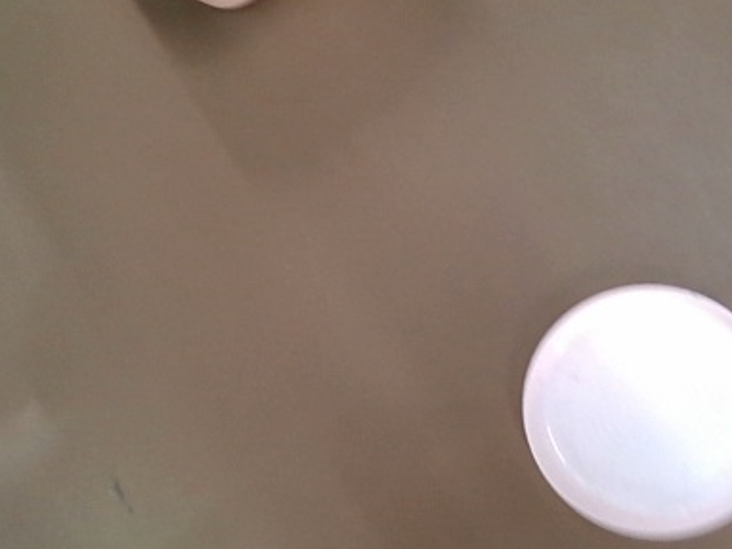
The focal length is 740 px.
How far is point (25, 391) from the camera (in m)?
0.78
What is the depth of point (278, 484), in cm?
67.8
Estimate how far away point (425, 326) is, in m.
0.62
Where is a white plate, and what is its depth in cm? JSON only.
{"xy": [654, 406], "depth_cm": 55.4}
